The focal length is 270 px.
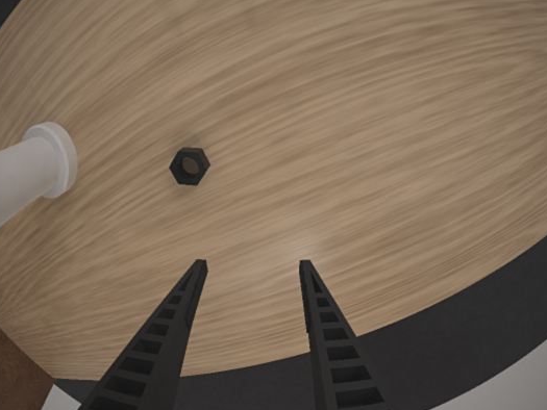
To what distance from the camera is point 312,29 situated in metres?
0.196

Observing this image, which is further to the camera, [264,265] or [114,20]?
[264,265]

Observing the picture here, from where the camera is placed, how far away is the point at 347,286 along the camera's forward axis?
1.036 ft

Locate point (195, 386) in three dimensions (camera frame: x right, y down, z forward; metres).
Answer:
(-0.711, 1.660, 1.960)

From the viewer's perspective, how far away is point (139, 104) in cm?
22.0

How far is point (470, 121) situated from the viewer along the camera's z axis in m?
0.227

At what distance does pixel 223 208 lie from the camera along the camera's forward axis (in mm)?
268

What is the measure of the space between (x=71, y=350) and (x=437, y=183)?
743 millimetres

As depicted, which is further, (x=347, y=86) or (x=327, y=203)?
(x=327, y=203)

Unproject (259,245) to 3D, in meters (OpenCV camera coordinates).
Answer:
(-0.015, 0.044, 0.287)

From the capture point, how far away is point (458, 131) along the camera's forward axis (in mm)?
232

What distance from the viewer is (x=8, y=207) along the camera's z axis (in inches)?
5.89

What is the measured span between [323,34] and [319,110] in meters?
0.071

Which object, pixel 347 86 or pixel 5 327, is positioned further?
pixel 5 327

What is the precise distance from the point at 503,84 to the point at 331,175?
24.5 centimetres

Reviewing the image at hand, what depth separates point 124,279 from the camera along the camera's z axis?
31.0cm

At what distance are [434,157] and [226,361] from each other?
42.7 centimetres
